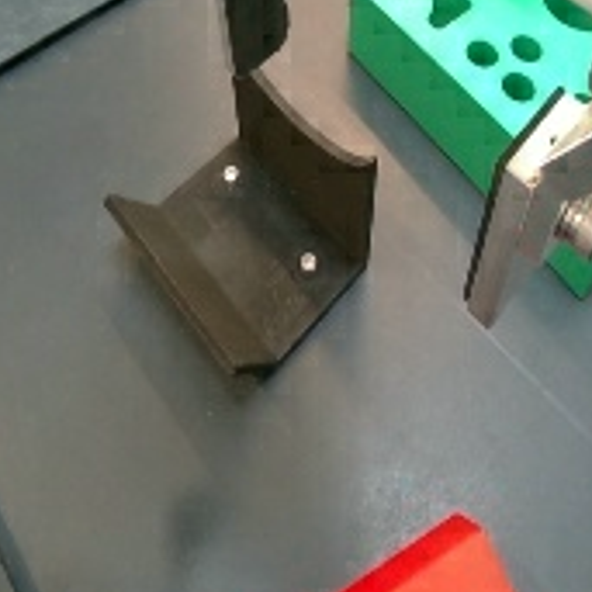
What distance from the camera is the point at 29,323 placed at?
33.5 cm

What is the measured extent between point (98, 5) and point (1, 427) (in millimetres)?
272

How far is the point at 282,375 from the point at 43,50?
0.964 ft

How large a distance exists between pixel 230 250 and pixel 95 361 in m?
0.092

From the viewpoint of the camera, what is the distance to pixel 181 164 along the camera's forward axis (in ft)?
1.256

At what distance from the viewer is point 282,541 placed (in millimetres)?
276

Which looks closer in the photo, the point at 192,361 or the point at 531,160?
the point at 531,160

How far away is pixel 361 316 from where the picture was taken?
1.073 feet

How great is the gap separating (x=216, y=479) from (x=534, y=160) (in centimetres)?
22.5

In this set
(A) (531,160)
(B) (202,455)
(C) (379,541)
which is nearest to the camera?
(A) (531,160)

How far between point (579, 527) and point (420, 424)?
0.089m

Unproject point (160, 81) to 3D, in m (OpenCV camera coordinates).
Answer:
(-0.104, -0.124, 0.418)

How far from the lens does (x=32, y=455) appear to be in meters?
0.301

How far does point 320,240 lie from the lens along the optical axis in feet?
1.124

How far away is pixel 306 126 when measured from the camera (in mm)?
315

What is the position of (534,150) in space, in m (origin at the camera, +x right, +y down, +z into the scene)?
(0.050, -0.023, 0.107)

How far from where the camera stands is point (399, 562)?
23.7 cm

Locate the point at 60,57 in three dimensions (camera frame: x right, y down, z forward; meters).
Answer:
(-0.186, -0.143, 0.434)

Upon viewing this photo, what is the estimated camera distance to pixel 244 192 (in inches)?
14.22

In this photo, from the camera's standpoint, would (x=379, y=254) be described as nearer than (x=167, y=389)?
No

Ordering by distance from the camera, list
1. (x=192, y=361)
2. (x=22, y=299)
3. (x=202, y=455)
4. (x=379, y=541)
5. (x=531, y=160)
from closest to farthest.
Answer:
(x=531, y=160) → (x=379, y=541) → (x=202, y=455) → (x=192, y=361) → (x=22, y=299)

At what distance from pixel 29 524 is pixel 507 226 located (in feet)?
0.874

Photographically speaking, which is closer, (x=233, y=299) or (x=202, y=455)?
(x=202, y=455)
